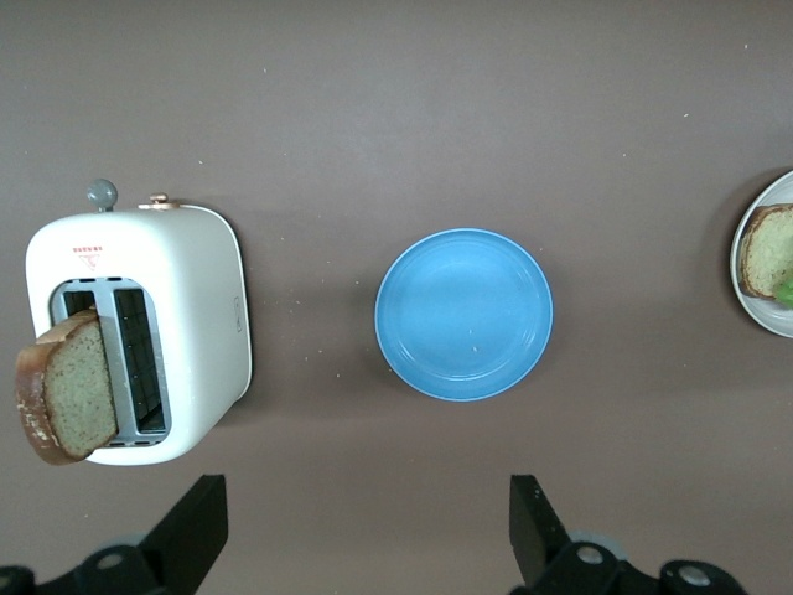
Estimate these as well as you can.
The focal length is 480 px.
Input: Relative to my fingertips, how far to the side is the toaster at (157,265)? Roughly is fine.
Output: 19 centimetres left
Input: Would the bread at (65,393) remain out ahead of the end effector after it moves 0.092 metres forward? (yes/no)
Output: Yes
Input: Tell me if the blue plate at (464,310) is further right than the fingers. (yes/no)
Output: Yes
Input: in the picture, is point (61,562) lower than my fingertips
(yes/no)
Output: Yes
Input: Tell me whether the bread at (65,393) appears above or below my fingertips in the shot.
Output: Above
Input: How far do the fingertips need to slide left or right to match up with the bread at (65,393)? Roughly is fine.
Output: 24 centimetres left
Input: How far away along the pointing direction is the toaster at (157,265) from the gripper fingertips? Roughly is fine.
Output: 23 centimetres
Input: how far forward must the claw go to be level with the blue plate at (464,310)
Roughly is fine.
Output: 39 centimetres
